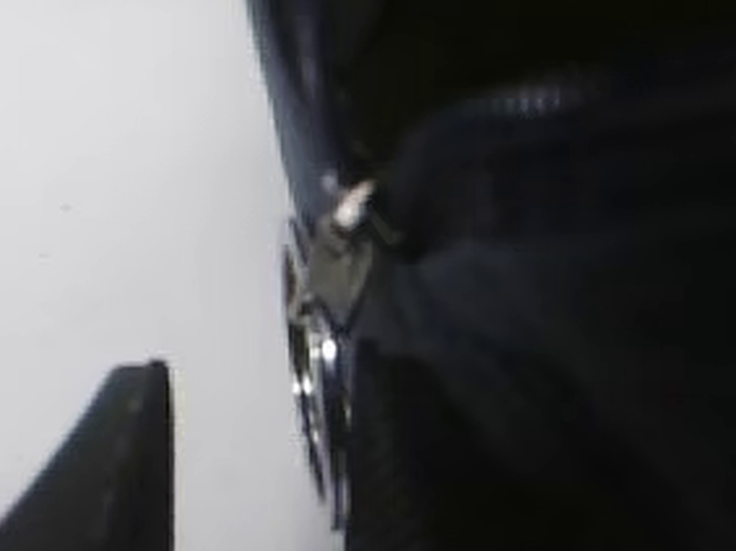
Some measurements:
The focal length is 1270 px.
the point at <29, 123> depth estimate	21.7cm
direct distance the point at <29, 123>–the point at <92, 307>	3.7cm
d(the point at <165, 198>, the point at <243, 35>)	3.5cm
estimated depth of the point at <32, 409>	19.8cm
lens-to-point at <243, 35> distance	22.5cm
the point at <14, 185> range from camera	21.3cm
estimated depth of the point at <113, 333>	20.3cm
